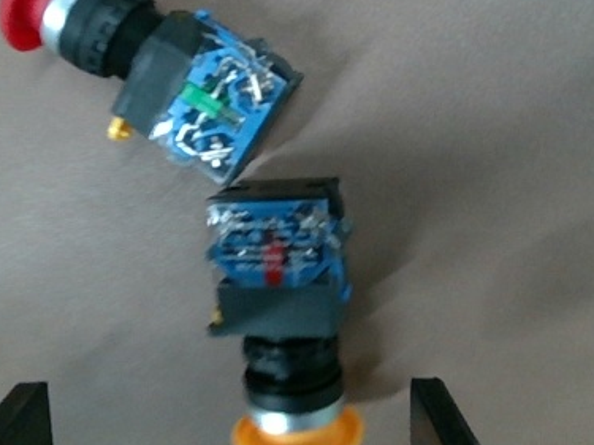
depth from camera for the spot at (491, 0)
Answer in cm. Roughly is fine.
About 16 cm
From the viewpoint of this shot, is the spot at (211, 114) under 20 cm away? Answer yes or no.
Yes
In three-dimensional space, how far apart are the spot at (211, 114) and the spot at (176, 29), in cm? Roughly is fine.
About 2 cm
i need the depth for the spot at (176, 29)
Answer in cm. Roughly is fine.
About 15 cm
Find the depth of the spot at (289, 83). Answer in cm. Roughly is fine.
About 15 cm
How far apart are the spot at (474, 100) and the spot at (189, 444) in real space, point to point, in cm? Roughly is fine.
About 15 cm
